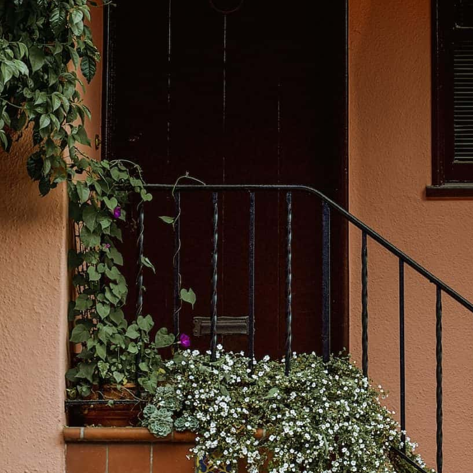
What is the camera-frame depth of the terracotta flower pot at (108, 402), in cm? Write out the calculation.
Opposite edges: (81, 407), (141, 407)
True span across the view ≈ 21.4 cm
Apparent span = 141 − 81 = 60 px
Focal length ≈ 1310 px
Distance from the camera = focal length × true span ÷ apparent span = 1310 × 21.4 ÷ 60 = 467.2 cm
